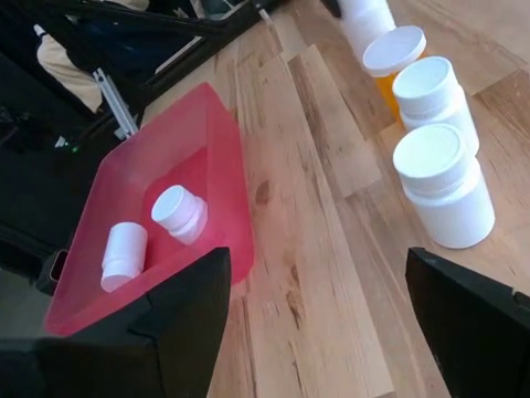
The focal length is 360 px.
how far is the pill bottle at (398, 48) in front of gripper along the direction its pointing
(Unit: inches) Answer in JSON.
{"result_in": 7.0}
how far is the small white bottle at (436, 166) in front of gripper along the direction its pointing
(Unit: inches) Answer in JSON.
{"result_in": 2.8}
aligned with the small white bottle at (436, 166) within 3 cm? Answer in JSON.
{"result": false}
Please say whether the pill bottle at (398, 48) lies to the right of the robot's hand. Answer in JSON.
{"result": true}
